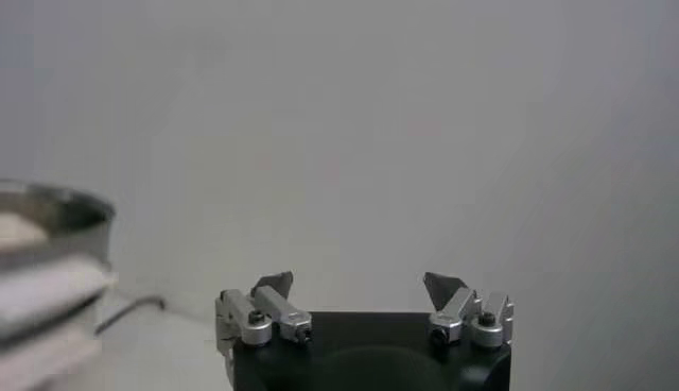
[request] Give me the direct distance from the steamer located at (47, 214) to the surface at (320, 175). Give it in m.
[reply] Approximately 0.343m.
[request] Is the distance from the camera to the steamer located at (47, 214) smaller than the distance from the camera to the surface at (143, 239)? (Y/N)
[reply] Y.
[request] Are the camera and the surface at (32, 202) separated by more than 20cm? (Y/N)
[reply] Y.
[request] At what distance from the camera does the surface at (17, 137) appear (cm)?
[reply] Approximately 65.2cm.
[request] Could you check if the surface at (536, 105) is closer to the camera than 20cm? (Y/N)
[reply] N.
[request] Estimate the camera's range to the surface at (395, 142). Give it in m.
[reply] Approximately 0.507m.
